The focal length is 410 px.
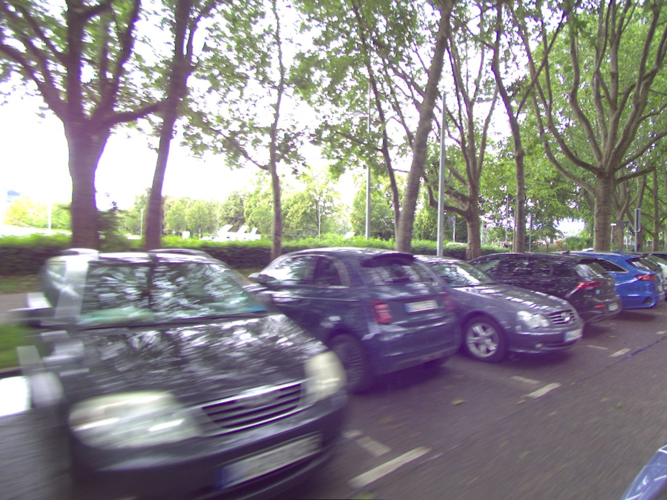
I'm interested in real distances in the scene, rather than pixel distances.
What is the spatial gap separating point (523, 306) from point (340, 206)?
217ft

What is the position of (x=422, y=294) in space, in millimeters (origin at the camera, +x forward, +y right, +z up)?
(4599, 1000, -475)

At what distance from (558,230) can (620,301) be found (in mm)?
41052

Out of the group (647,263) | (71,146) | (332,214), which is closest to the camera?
(647,263)

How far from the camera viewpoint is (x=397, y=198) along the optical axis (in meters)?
57.1

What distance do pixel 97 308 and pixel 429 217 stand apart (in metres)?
46.4

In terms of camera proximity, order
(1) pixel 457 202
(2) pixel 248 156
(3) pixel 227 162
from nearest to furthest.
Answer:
(2) pixel 248 156, (3) pixel 227 162, (1) pixel 457 202

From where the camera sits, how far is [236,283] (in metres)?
3.69

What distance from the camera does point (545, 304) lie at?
545cm

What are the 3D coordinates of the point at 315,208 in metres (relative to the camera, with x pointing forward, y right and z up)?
(72.88, -3.16, 7.14)

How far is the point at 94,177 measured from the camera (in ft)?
40.3

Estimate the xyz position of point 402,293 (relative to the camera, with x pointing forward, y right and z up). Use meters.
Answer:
(4.44, 0.74, -0.45)

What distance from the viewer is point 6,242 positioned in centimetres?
1209

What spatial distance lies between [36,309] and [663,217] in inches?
2575

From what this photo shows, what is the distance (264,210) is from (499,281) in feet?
224

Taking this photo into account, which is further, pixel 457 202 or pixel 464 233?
pixel 464 233

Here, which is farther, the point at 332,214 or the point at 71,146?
the point at 332,214

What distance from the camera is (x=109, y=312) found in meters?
4.69

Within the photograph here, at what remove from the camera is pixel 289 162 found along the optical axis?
22.1 metres

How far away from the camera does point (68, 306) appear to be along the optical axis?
144 inches

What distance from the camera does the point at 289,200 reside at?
75849 millimetres

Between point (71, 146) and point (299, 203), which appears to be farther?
point (299, 203)

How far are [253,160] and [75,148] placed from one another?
8.99 metres
